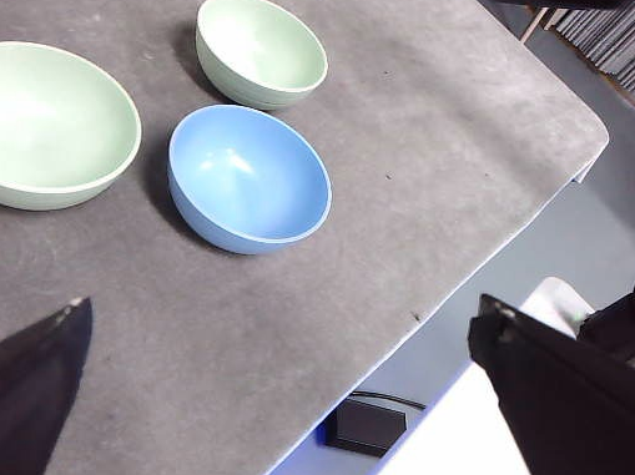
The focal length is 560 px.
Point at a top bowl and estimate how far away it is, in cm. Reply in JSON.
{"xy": [260, 54], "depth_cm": 62.8}
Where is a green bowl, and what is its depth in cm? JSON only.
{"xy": [35, 129], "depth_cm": 43.6}
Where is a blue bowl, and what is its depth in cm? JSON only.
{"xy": [248, 182], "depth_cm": 49.9}
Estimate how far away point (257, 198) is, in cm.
49.4
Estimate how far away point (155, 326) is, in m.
0.40
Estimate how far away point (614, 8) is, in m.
0.36
